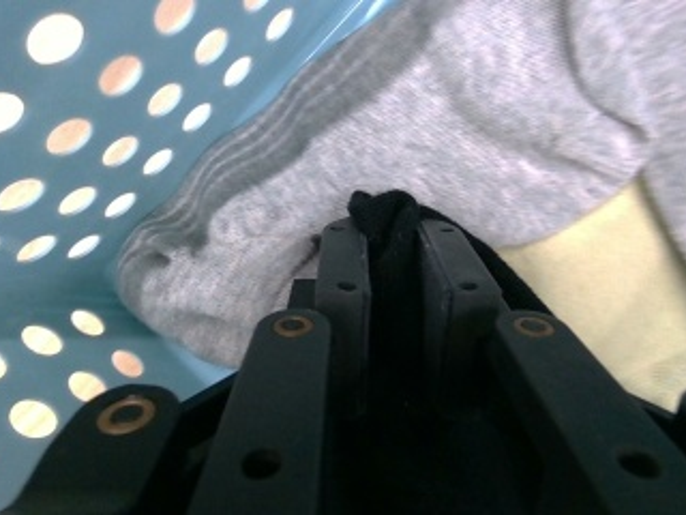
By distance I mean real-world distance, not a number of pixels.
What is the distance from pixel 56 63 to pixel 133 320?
0.265 feet

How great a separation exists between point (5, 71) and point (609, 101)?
123 millimetres

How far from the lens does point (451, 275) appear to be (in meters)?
0.085

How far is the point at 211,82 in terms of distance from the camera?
0.358 ft

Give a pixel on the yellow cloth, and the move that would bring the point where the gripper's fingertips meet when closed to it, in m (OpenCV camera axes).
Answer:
(612, 290), offset (0.059, 0.007, 0.011)

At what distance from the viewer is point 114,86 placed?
0.285 ft

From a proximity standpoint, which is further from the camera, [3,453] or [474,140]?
[474,140]

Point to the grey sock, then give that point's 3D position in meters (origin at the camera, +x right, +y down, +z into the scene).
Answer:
(461, 119), at (0.032, -0.037, 0.122)

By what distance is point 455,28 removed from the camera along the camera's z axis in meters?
0.119

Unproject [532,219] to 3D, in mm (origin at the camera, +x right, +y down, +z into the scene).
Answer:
(50, -10, 121)

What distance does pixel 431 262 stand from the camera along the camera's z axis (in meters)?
0.091

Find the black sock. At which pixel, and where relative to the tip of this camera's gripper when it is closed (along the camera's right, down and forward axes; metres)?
(391, 215), offset (-0.002, -0.012, -0.001)

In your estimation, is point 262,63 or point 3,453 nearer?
point 3,453

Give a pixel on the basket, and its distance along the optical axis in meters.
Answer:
(1, 215), 0.090 meters

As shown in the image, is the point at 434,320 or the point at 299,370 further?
the point at 434,320

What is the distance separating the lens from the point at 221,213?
0.117m

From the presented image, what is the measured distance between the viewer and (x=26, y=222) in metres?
0.097

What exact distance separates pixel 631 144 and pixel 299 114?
8.5 centimetres

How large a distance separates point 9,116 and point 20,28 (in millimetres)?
16

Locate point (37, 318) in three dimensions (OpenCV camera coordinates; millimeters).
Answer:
(-73, 15, 113)

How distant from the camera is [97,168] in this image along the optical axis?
102 millimetres
